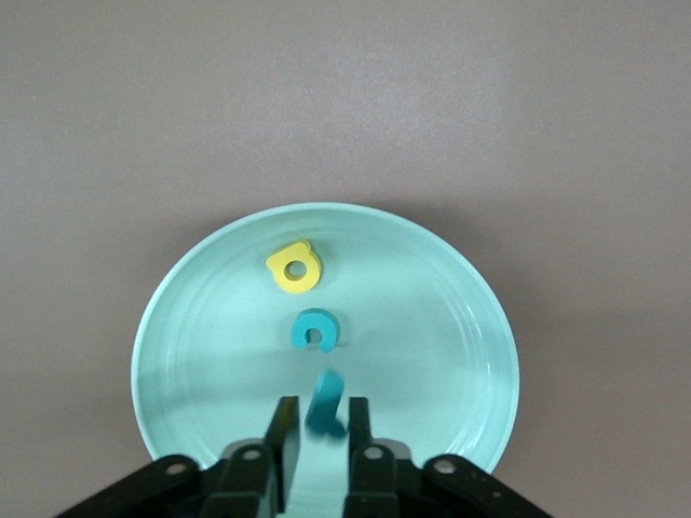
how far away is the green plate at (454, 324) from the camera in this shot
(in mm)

222 mm

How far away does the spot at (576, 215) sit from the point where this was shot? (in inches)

8.7 in

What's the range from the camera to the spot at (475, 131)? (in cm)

21.3 cm

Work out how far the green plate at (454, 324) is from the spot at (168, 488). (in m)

0.158 m

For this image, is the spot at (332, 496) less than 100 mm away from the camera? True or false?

False

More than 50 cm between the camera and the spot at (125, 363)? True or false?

False

